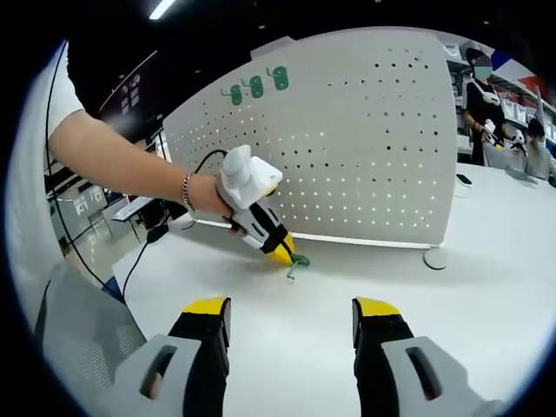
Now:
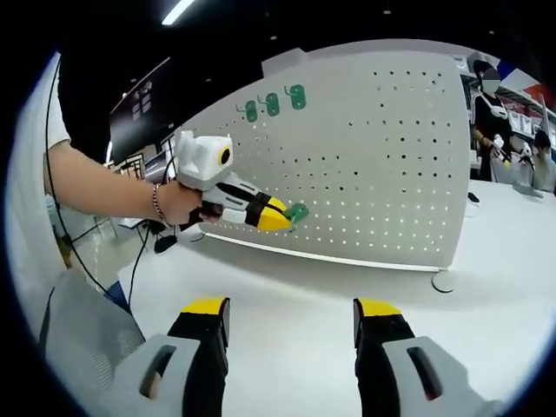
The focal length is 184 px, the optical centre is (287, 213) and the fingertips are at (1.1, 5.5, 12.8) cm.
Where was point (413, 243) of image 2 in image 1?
[402, 219]
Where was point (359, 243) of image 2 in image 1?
[346, 220]
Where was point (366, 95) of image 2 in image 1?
[349, 73]
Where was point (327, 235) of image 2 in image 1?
[315, 213]
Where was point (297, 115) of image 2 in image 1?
[281, 96]
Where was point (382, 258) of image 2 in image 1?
[371, 235]
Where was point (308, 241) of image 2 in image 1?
[296, 220]
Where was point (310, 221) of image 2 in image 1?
[297, 200]
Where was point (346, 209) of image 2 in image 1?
[331, 186]
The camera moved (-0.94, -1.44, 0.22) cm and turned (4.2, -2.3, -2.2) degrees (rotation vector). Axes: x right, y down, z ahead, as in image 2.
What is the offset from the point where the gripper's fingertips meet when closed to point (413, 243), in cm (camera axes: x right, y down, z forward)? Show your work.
Match in image 1: (402, 219)
Lens distortion: too large to triangulate
Depth by eye ≈ 26.2 cm
Right of the camera ≈ 21.6 cm
Down from the camera ≈ 5.2 cm
From the fingertips = (right, down, depth) - fingertips = (21.6, 5.2, 26.2) - (1.1, 5.5, 12.8) = (20.5, -0.3, 13.4) cm
Between the fingers? no
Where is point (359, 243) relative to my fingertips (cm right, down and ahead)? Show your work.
Match in image 1: (346, 220)
Lens distortion: small
Without the rotation = (346, 220) rotated by (-4.2, 2.3, 2.2) degrees = (354, 236)
Disparity in y = 236 - 243 = -7 px, too small to triangulate
Depth by eye ≈ 31.7 cm
Right of the camera ≈ 13.1 cm
Down from the camera ≈ 5.5 cm
From the fingertips = (right, down, depth) - fingertips = (13.1, 5.5, 31.7) - (1.1, 5.5, 12.8) = (12.0, 0.0, 18.9) cm
Between the fingers? no
